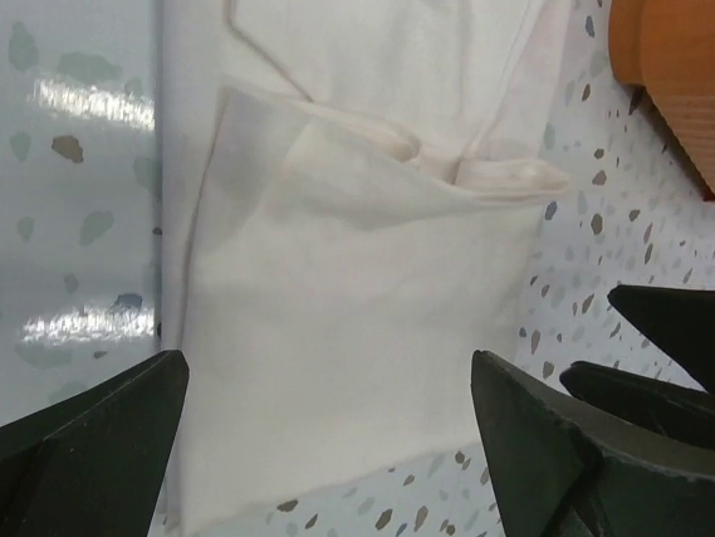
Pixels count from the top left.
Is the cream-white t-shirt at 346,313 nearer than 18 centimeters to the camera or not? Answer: no
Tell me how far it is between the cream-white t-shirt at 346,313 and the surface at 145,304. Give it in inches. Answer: about 4.2 inches
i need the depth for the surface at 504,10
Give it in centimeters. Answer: about 28.6 centimeters
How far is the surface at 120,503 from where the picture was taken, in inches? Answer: about 4.0 inches
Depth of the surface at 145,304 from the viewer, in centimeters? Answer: about 20.4 centimeters
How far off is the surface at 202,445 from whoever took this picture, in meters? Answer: about 0.235 meters
